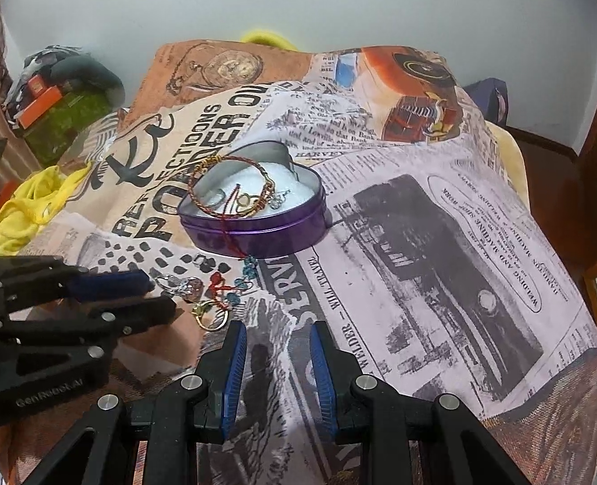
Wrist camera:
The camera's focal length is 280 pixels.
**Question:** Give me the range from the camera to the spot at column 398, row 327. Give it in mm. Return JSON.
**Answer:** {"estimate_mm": 132}

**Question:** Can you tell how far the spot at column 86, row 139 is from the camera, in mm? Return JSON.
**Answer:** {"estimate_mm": 843}

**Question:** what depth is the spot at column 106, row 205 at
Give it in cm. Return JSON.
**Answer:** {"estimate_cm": 23.2}

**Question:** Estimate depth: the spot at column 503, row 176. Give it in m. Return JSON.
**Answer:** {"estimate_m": 0.285}

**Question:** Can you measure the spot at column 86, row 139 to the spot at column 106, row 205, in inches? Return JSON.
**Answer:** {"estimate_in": 39.2}

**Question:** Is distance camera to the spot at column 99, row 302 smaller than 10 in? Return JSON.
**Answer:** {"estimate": true}

